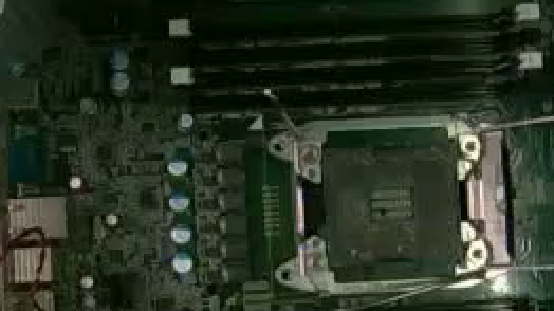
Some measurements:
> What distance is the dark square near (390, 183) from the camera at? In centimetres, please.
The depth is 36.3 cm.
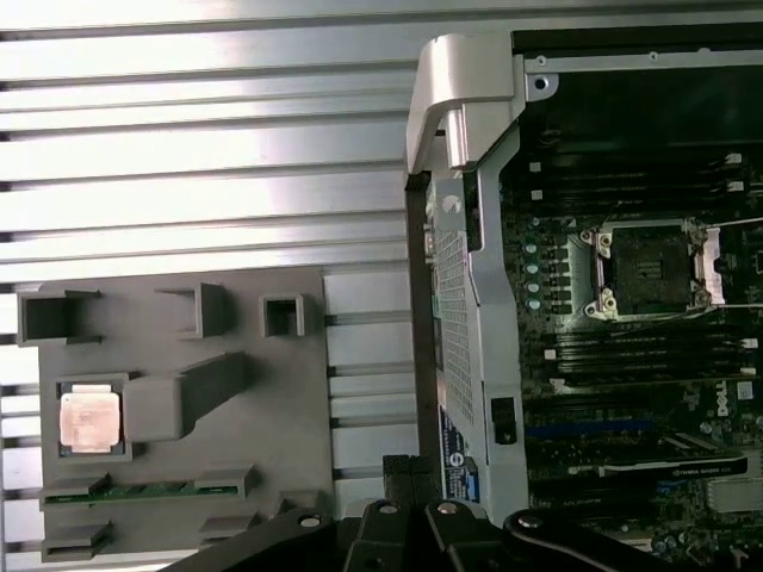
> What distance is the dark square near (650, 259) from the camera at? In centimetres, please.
The depth is 35.1 cm.
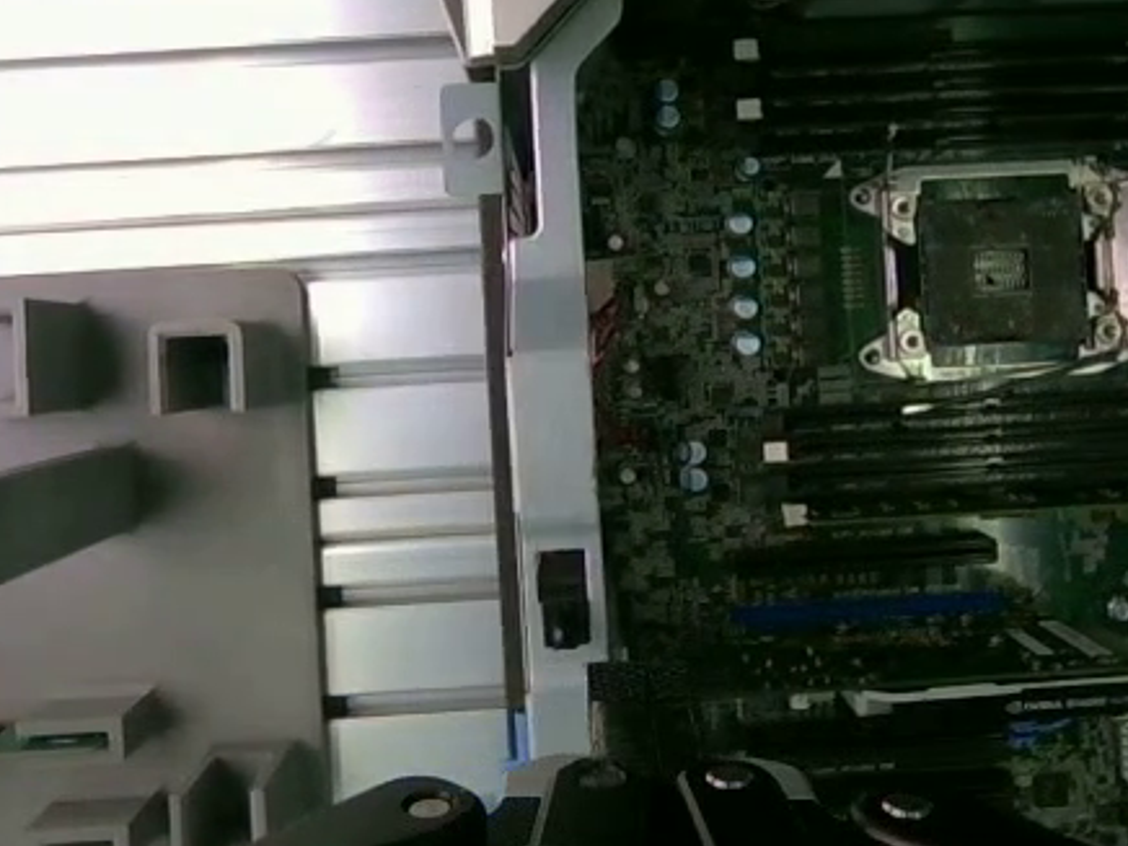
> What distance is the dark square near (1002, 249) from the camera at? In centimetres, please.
The depth is 35.6 cm.
